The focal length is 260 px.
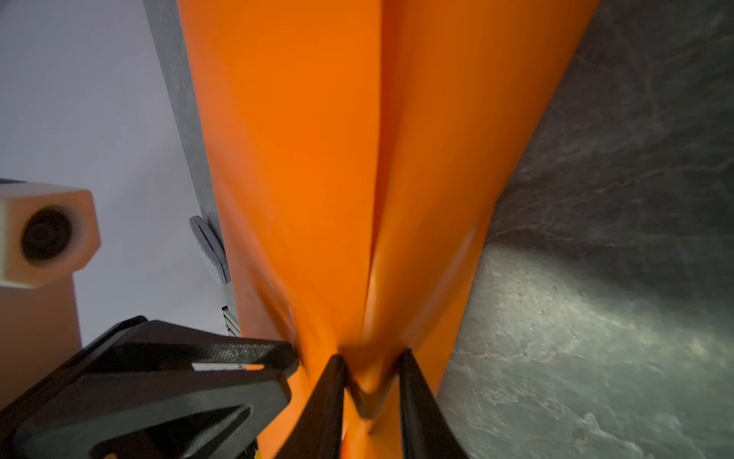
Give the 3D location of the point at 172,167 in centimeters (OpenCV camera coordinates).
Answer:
(-41.2, -10.3, 53.3)

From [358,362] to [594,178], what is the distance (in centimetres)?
9.9

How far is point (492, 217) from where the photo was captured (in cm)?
11.7

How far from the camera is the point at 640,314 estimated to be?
8.9 cm

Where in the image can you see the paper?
(310,159)

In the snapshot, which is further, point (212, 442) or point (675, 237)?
point (212, 442)

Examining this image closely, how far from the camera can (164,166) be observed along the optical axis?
1.724 feet

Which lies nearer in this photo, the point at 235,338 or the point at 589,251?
the point at 589,251

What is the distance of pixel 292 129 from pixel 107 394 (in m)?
0.11

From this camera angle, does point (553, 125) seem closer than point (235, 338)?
Yes

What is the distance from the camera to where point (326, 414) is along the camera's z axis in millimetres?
65

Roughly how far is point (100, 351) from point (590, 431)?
8.59 inches

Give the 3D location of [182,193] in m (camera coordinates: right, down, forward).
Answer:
(-0.403, -0.054, 0.548)

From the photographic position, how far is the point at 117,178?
484 mm

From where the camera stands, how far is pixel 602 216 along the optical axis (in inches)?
3.54

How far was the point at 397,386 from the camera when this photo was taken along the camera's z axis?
9.0 centimetres

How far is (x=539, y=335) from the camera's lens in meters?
0.12

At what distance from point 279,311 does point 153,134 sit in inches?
22.87
